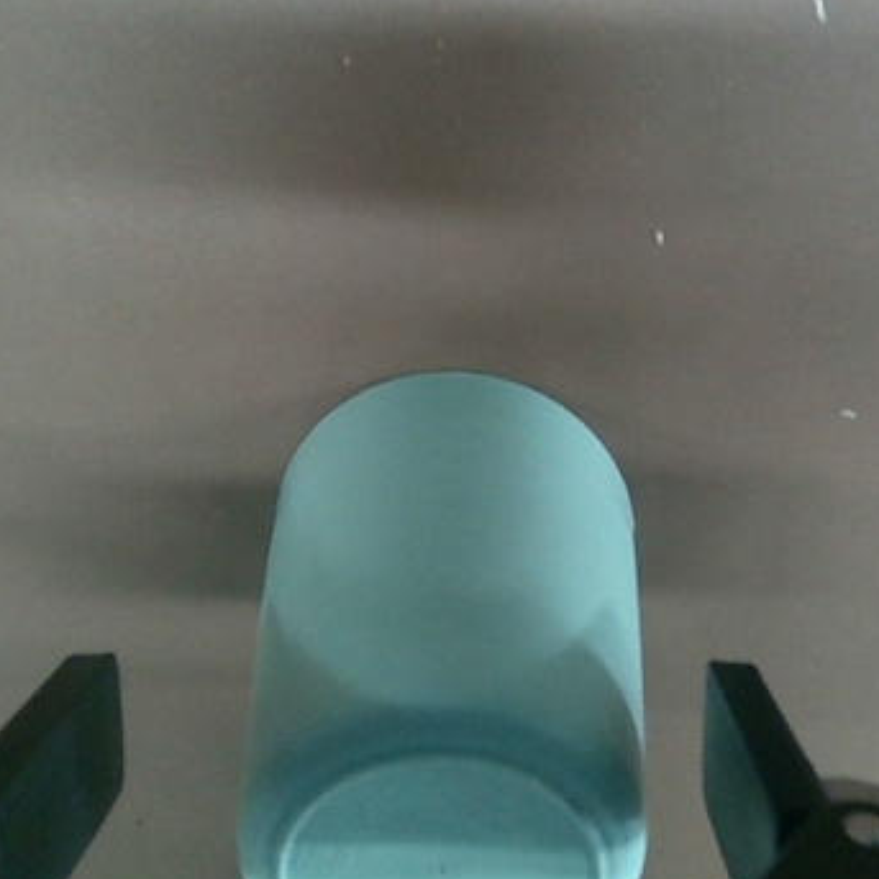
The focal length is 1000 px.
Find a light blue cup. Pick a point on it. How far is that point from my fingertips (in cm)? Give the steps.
Where the fingertips would meet: at (422, 685), depth ≈ 16.4 cm
Light blue cup: at (444, 775), depth ≈ 12.5 cm
Forward = object depth − fingertip depth = 12.5 − 16.4 = -3.9 cm
Right of the fingertips ≈ 0.5 cm
Down from the fingertips ≈ -0.3 cm
Distance = √(forward² + right² + down²) = √((-3.9)² + 0.5² + (-0.3)²) = 3.9 cm
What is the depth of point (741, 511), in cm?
20.6
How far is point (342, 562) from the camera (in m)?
0.158
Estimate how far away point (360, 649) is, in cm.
13.9
